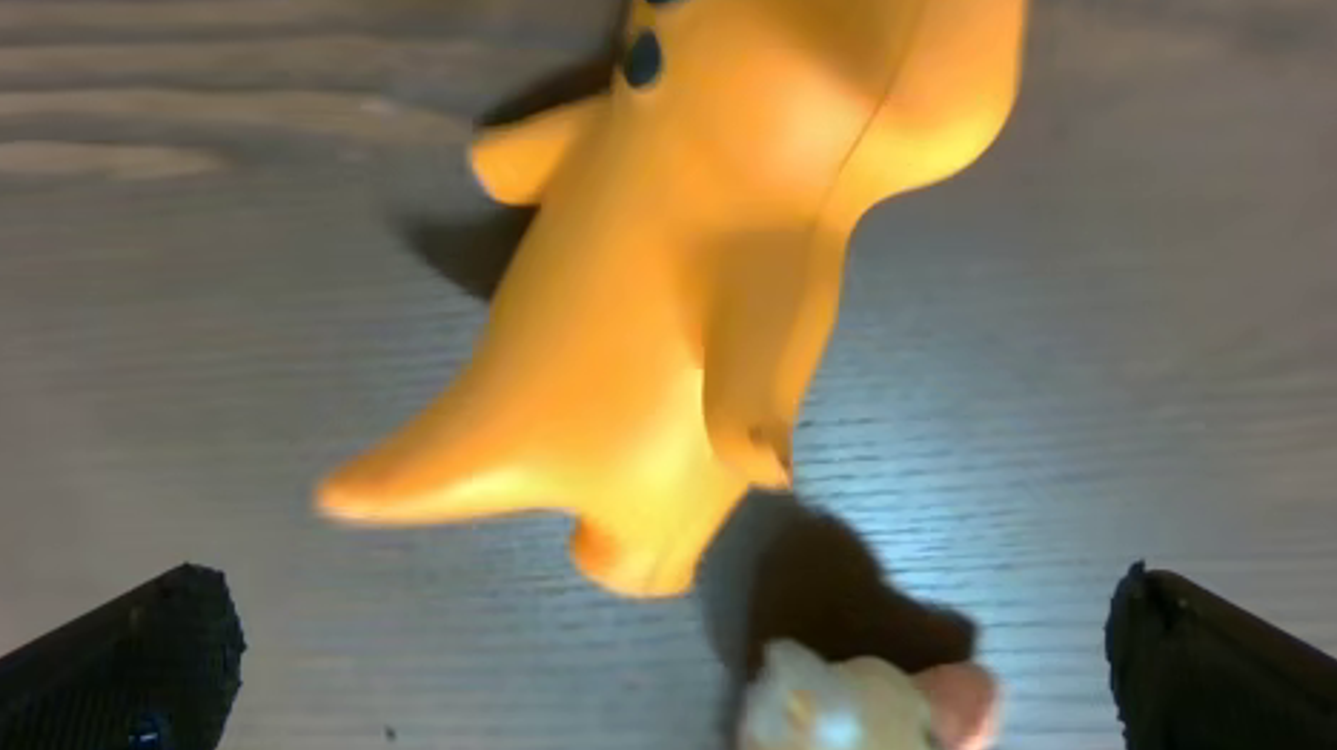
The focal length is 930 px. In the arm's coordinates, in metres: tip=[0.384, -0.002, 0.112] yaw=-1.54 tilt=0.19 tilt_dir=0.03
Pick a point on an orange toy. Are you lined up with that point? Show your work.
Orange toy: at (823, 35)
Spot straight below the gripper: (657, 401)
Error right in the picture ≈ 0.024 m
Error up in the picture ≈ 0.058 m
Picture right, in the arm's axes = (cos(yaw), sin(yaw)) = (cos(-1.54), sin(-1.54)) = (0.031, -1.000)
Picture up, in the arm's axes = (-sin(yaw), cos(yaw)) = (1.000, 0.031)
Move = error right · picture right + error up · picture up = 0.024 · (0.031, -1.000) + 0.058 · (1.000, 0.031) = (0.059, -0.022) m
New position = tip + move = (0.384, -0.002) + (0.059, -0.022) = (0.443, -0.024) m
Distance to move = √(0.059² + (-0.022)²) = 0.063 m
Lined up (within 0.02 m)? 0.063 ≥ 0.02, so no
